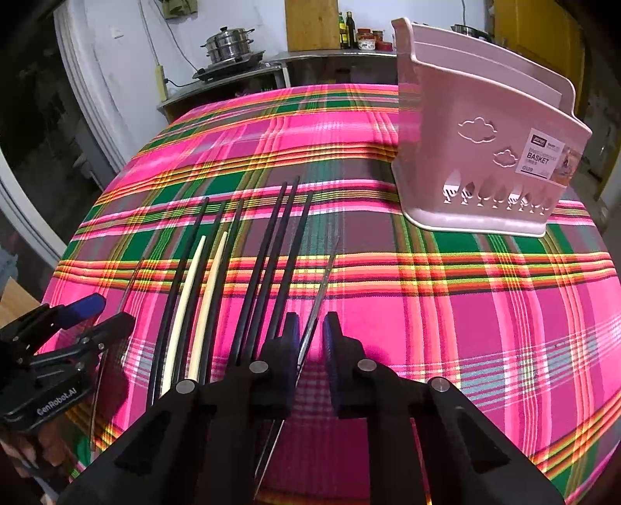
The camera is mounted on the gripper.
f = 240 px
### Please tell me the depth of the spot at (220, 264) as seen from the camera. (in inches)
about 6.3 in

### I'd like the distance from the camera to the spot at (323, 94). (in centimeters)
about 37.0 cm

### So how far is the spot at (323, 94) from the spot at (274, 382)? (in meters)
about 0.465 m

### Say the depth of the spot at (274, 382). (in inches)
about 2.8 in

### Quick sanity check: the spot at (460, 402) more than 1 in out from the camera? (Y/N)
Y

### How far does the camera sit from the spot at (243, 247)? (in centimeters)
about 16.7 cm

